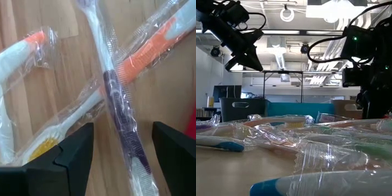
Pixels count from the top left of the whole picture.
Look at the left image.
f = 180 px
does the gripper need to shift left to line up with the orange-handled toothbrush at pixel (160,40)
No.
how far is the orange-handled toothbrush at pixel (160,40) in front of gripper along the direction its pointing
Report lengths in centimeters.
Around 1.0 cm to go.
